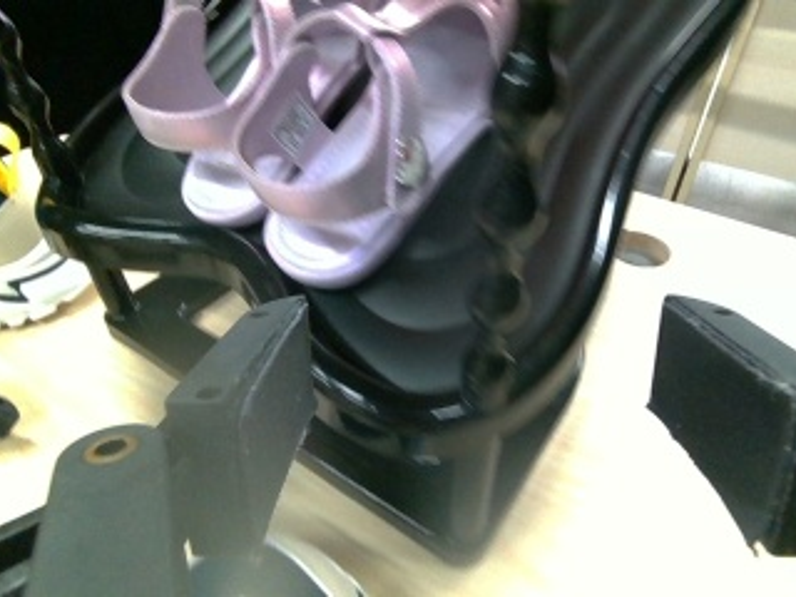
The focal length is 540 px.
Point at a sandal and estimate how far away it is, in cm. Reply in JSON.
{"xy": [334, 192], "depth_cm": 16.6}
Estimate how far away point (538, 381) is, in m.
0.174
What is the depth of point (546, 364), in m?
0.175
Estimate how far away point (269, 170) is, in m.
0.203
